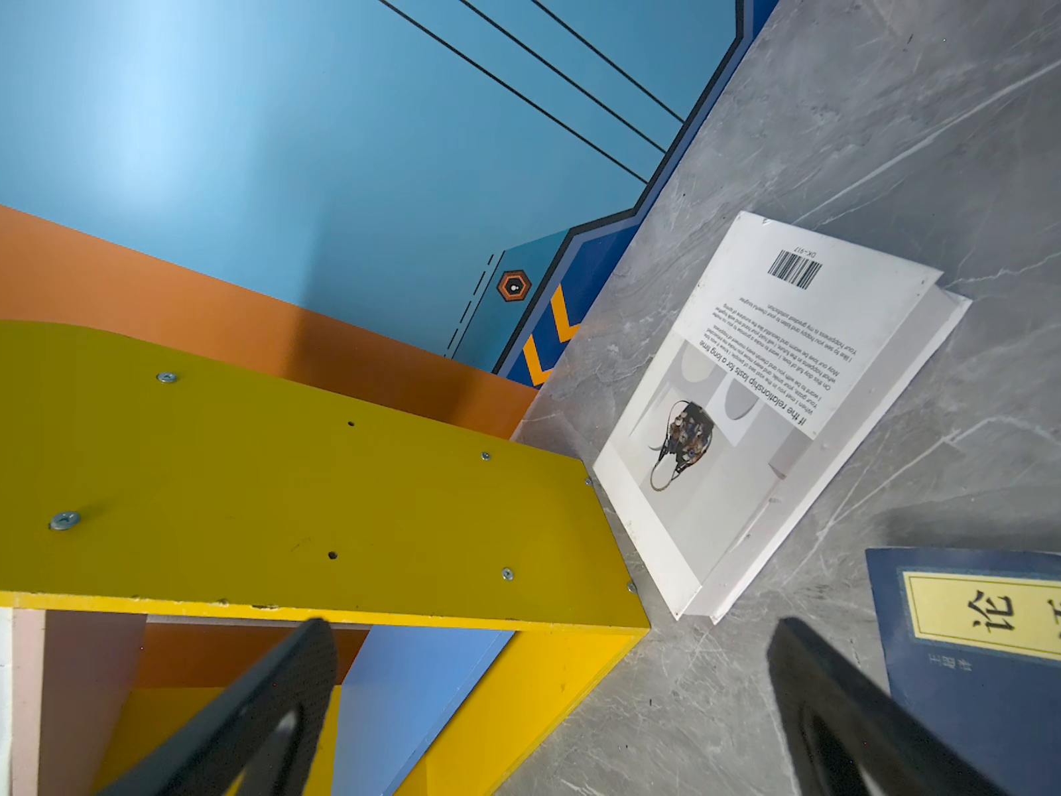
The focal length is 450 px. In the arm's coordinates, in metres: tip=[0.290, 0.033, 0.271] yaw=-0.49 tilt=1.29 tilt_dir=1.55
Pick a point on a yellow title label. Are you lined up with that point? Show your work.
Yellow title label: pixel (964, 609)
Where the gripper would land, going straight down: (994, 662)
Offset right in the picture ≈ -0.002 m
Offset up in the picture ≈ 0.021 m
Picture right, in the arm's axes = (cos(yaw), sin(yaw)) = (cos(-0.49), sin(-0.49)) = (0.882, -0.471)
Picture up, in the arm's axes = (-sin(yaw), cos(yaw)) = (0.471, 0.882)
Move = offset right × picture right + offset up × picture up = -0.002 × (0.882, -0.471) + 0.021 × (0.471, 0.882) = (0.008, 0.019) m
New position = tip + move = (0.290, 0.033) + (0.008, 0.019) = (0.298, 0.052) m
Length of the move = √(0.008² + 0.019²) = 0.021 m
Lined up (within 0.02 m)? 0.021 ≥ 0.02, so no
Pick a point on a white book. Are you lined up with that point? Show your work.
White book: pixel (813, 322)
Where the gripper would land, going straight down: (994, 662)
Offset right in the picture ≈ -0.007 m
Offset up in the picture ≈ 0.181 m
Picture right, in the arm's axes = (cos(yaw), sin(yaw)) = (cos(-0.49), sin(-0.49)) = (0.882, -0.471)
Picture up, in the arm's axes = (-sin(yaw), cos(yaw)) = (0.471, 0.882)
Move = offset right × picture right + offset up × picture up = -0.007 × (0.882, -0.471) + 0.181 × (0.471, 0.882) = (0.079, 0.163) m
New position = tip + move = (0.290, 0.033) + (0.079, 0.163) = (0.369, 0.196) m
Length of the move = √(0.079² + 0.163²) = 0.181 m
Lined up (within 0.02 m)? 0.181 ≥ 0.02, so no
